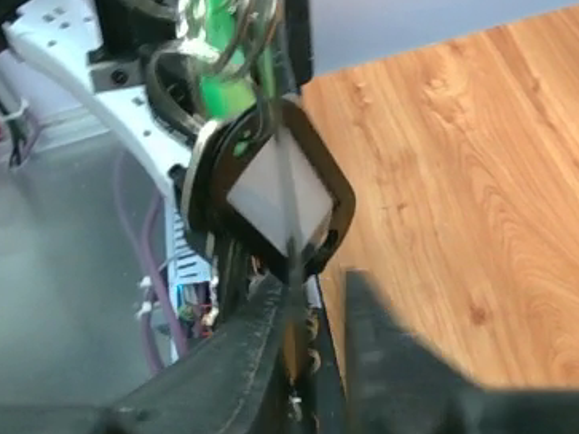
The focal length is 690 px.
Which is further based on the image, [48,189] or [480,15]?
[480,15]

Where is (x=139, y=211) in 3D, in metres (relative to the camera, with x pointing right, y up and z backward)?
(-0.148, 0.006, -0.688)

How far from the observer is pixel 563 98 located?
0.655 meters

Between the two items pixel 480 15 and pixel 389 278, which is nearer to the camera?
pixel 389 278

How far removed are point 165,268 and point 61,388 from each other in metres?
0.133

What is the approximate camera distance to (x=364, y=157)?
668 millimetres

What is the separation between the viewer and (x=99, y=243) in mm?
672

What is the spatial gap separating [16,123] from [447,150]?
19.04 inches

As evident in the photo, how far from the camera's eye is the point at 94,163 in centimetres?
74.8

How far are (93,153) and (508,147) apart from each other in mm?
440

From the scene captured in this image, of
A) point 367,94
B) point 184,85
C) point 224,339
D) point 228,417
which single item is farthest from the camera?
point 367,94

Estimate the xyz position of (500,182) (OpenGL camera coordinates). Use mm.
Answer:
(190, 31, -609)

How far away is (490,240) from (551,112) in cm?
16.4

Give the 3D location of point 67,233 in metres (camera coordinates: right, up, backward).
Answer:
(-0.220, -0.016, -0.691)

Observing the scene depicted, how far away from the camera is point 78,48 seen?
0.520 metres

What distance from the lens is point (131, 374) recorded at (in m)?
0.568

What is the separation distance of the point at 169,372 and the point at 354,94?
661 mm

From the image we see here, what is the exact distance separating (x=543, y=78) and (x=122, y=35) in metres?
0.551

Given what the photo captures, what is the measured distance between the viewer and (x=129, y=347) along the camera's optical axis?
1.921 feet

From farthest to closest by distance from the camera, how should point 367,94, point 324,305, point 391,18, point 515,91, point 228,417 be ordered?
point 391,18
point 367,94
point 515,91
point 324,305
point 228,417

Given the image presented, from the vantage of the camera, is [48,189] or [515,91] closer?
[515,91]

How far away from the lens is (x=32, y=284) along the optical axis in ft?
2.157

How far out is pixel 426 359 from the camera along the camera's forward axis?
0.093 m
